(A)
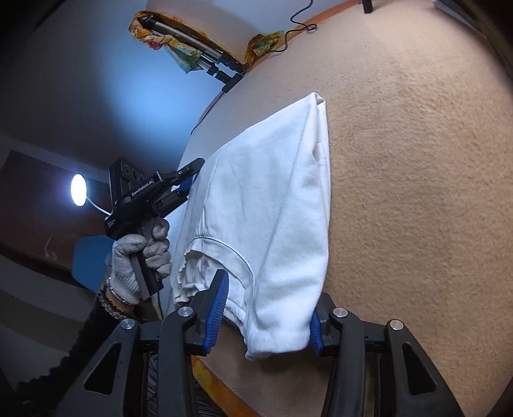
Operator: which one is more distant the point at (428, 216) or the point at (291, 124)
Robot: The point at (291, 124)
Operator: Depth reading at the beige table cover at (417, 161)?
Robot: 8.6 centimeters
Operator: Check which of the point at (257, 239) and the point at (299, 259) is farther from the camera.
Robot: The point at (257, 239)
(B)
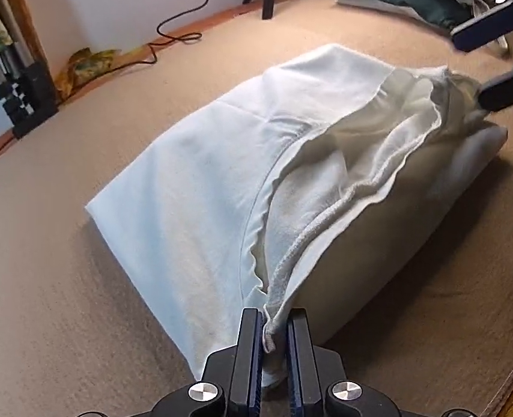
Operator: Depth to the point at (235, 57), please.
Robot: 38.7 centimeters
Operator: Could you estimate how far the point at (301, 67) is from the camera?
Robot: 26.5 centimeters
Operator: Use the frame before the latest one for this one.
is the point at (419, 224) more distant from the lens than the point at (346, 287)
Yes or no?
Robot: No
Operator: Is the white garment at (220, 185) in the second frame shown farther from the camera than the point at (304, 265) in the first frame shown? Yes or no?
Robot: Yes
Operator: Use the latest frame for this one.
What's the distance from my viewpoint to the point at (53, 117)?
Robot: 41.2 centimeters
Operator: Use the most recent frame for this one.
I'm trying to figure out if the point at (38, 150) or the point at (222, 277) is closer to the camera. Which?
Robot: The point at (222, 277)
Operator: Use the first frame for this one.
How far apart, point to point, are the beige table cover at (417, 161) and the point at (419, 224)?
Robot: 3.9 centimeters
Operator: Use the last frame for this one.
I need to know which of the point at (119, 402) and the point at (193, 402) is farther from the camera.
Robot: The point at (119, 402)
